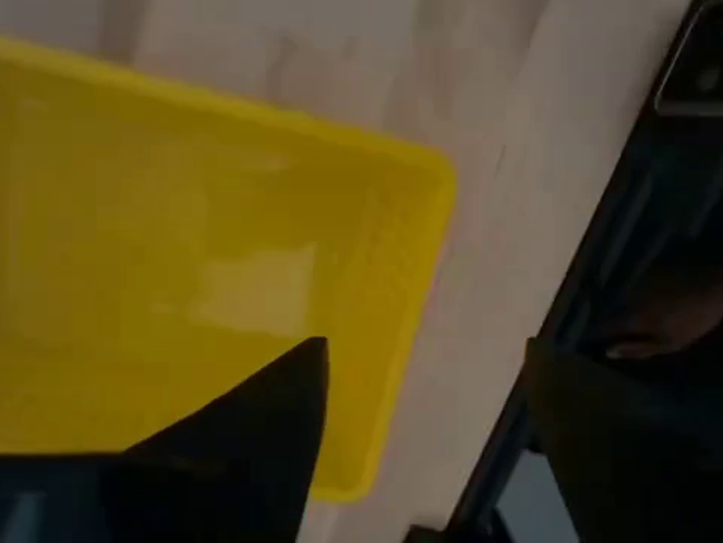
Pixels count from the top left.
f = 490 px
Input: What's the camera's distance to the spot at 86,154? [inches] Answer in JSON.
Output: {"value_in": 7.4}
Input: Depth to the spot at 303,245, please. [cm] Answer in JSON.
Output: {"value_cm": 20.4}
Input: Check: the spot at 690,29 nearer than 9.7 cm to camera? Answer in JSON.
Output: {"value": false}
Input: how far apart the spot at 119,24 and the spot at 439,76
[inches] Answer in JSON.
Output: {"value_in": 4.6}
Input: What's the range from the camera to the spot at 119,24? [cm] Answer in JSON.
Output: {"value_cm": 17.9}
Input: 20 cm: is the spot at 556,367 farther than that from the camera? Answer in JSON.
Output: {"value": false}
